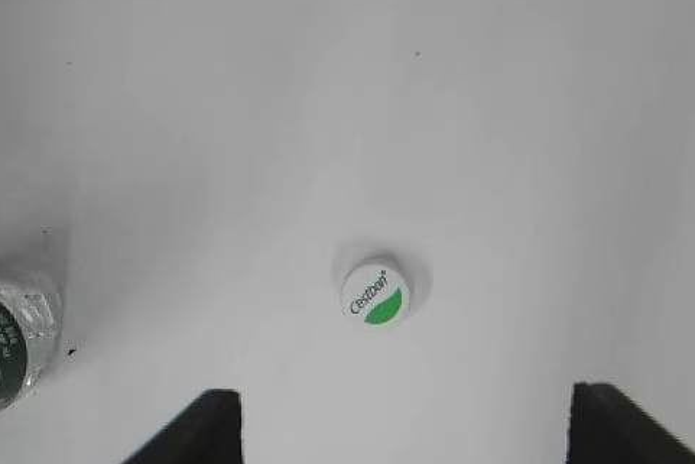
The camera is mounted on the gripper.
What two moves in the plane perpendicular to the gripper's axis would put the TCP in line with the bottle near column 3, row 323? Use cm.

left: 16.2 centimeters, down: 5.9 centimeters

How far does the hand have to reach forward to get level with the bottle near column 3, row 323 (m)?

~0.164 meters

